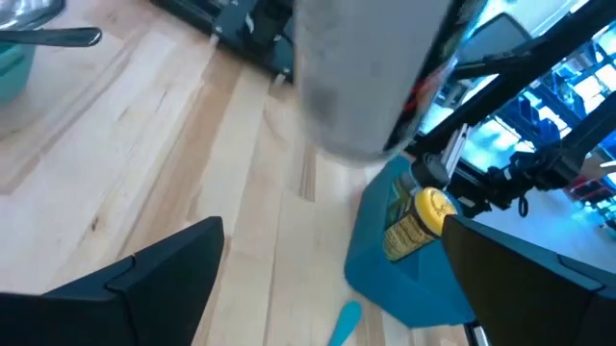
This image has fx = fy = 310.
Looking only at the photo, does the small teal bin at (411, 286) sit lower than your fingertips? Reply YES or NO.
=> YES
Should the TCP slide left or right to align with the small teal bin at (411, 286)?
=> right
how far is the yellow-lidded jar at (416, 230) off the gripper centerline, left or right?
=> 9.0 centimetres right
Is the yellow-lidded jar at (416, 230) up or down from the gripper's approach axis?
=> down
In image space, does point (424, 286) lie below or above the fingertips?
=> below
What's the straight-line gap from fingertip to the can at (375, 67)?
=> 5.5 centimetres
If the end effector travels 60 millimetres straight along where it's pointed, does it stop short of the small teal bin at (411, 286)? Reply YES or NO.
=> YES
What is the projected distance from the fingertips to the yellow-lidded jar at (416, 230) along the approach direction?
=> 16.3 centimetres
